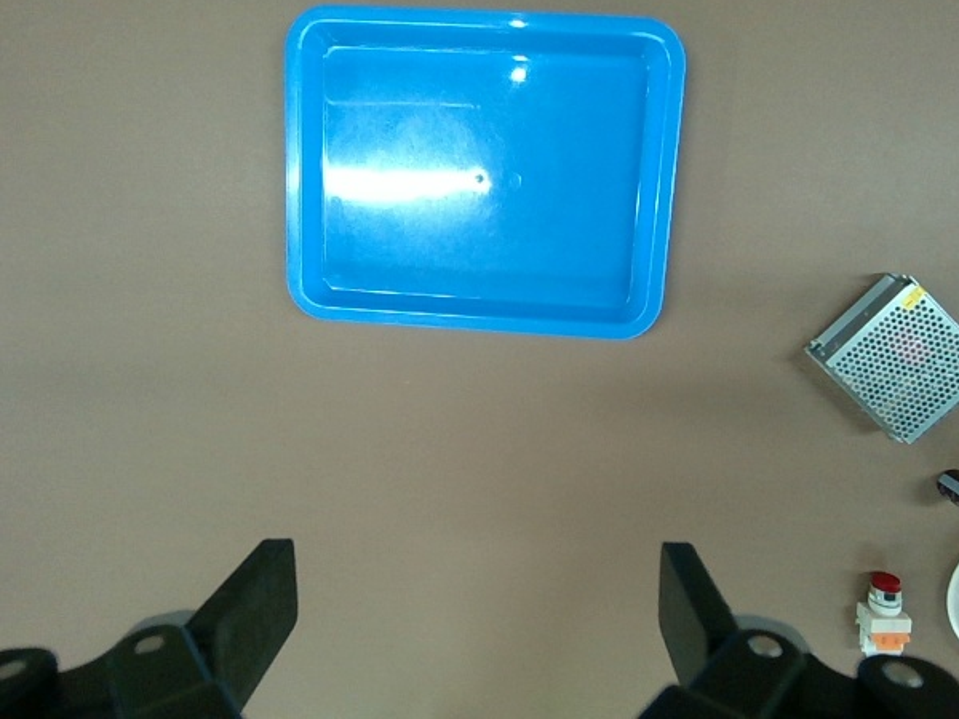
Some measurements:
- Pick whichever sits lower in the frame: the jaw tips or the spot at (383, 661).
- the spot at (383, 661)
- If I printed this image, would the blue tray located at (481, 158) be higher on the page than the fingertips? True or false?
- true
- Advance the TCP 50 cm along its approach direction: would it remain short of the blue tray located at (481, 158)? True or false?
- false
